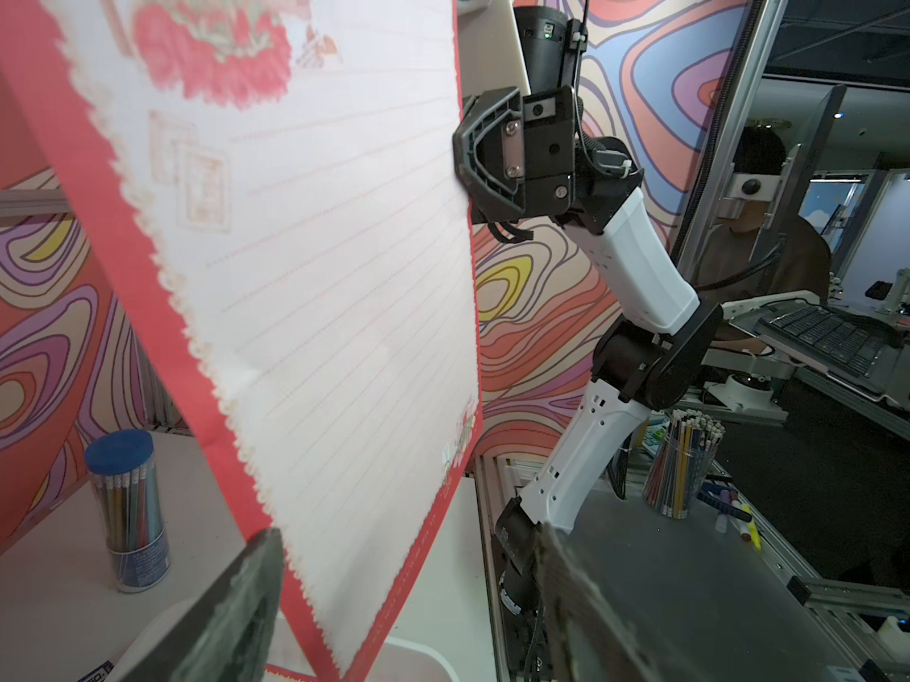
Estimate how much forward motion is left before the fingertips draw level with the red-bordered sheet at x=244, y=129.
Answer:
0.9 inches
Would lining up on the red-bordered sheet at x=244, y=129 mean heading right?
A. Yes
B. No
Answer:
B.
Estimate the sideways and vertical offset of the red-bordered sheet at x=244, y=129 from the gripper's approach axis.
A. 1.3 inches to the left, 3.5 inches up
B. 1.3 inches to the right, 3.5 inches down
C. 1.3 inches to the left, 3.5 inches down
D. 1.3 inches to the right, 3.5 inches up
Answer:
A.
